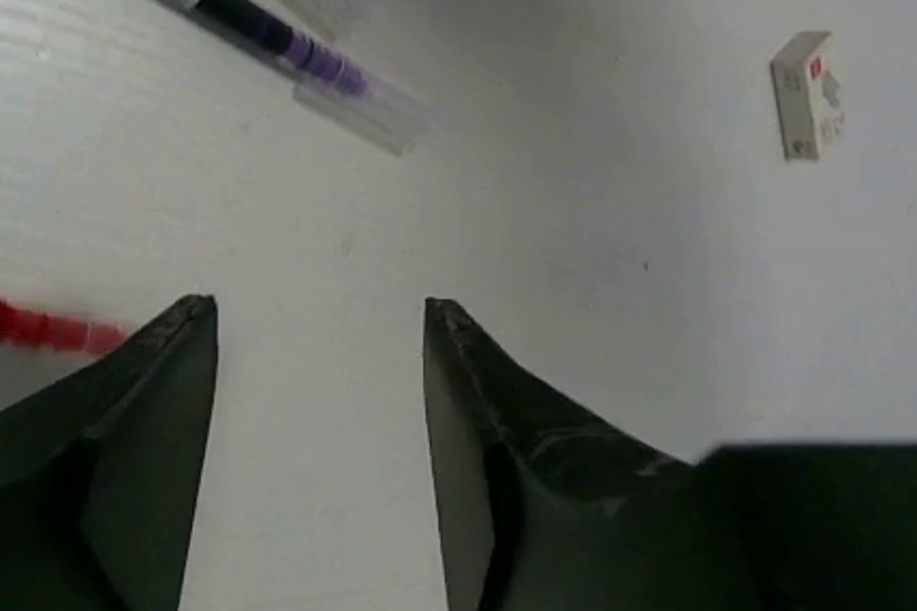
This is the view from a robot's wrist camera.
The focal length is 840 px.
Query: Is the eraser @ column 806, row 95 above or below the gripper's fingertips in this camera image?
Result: Above
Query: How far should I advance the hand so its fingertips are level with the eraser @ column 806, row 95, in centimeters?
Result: 21.0 centimeters
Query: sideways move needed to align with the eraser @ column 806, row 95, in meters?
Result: Right by 0.217 meters
